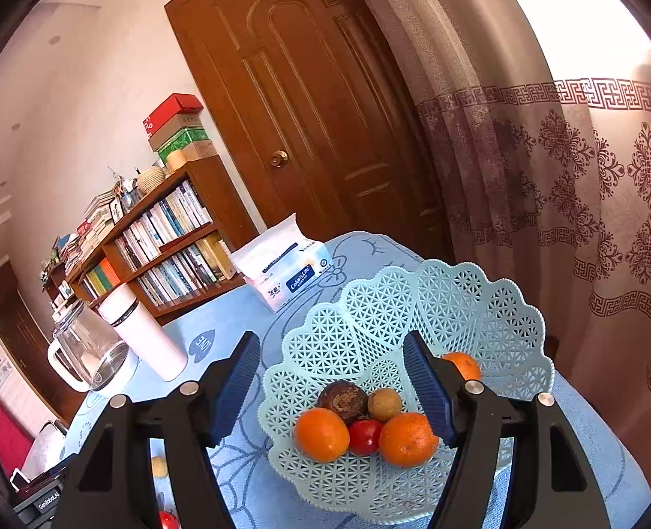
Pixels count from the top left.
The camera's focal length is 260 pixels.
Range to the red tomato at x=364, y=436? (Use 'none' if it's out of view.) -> 154 mm
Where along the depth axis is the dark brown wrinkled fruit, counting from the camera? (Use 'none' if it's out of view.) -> 187 mm
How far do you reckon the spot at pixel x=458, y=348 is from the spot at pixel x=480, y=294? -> 50 mm
